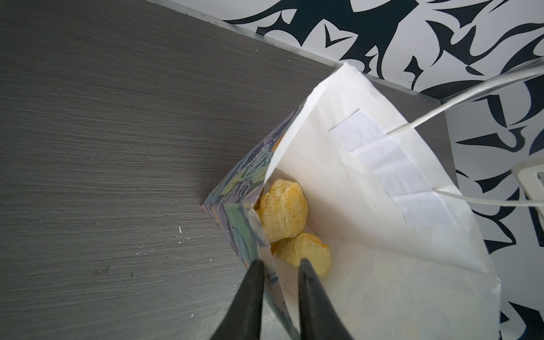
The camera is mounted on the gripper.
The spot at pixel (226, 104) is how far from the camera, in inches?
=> 14.1
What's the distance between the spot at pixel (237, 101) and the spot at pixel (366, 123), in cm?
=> 27.8
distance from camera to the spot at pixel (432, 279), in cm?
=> 17.6
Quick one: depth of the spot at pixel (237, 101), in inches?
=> 14.5
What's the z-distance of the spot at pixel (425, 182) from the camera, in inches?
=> 5.9
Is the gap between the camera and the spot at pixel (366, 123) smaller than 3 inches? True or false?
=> False.
